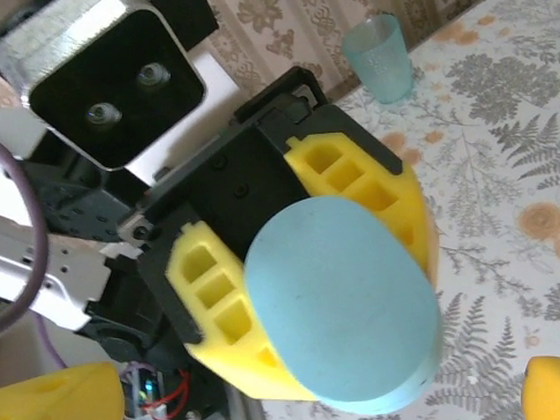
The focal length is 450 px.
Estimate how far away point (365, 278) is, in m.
0.107
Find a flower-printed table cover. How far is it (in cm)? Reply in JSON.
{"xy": [527, 127], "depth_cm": 49.1}
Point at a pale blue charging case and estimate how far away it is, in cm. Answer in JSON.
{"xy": [345, 304], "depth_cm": 10.6}
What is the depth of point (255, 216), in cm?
17.3
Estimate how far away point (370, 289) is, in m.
0.106
